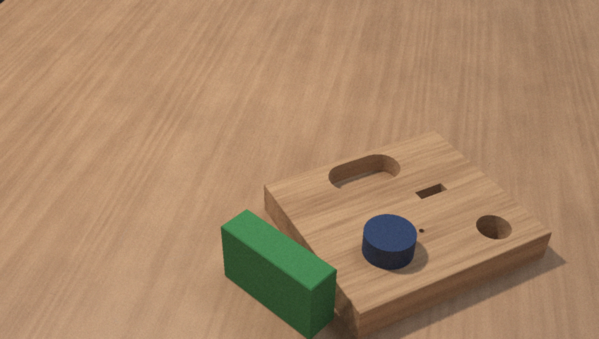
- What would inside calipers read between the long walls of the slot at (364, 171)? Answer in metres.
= 0.03
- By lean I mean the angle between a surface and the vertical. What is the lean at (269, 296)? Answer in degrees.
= 0
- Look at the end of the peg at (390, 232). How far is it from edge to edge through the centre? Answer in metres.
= 0.04
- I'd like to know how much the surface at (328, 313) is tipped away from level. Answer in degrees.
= 90
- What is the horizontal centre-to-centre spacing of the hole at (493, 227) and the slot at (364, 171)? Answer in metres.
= 0.11
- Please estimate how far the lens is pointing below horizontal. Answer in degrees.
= 39
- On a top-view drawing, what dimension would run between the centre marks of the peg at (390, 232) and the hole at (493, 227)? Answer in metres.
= 0.08
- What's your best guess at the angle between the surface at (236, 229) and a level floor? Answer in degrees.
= 0
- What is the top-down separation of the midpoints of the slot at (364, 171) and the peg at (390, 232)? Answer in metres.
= 0.08
